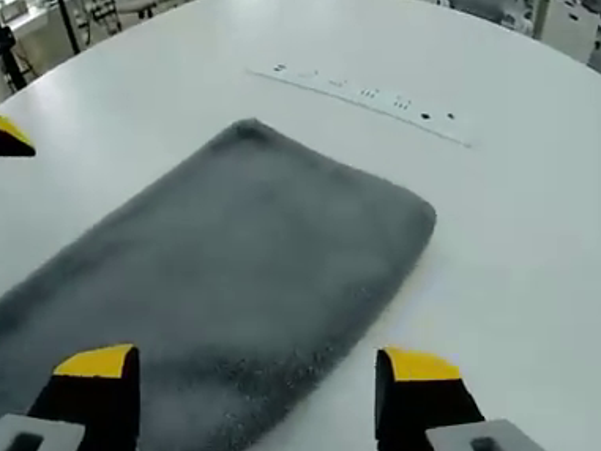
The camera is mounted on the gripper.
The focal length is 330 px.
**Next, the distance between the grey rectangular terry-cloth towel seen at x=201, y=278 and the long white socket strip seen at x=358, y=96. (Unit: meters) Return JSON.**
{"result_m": 0.267}

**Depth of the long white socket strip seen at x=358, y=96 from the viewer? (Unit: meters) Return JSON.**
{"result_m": 0.353}

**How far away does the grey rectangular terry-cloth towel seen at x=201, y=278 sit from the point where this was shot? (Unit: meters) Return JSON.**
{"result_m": 0.201}

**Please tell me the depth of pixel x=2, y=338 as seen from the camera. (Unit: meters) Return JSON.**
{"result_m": 0.157}

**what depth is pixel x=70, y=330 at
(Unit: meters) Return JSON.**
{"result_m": 0.176}

